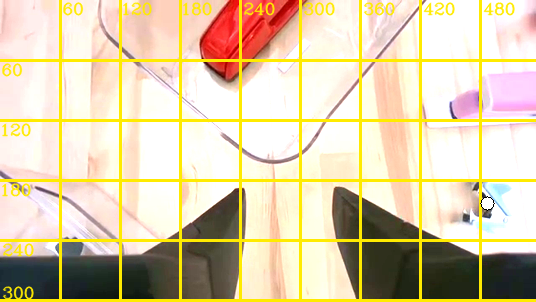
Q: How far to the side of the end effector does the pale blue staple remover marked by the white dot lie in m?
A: 0.207 m right.
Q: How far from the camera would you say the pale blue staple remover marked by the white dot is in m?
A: The camera is 0.263 m from the pale blue staple remover marked by the white dot.
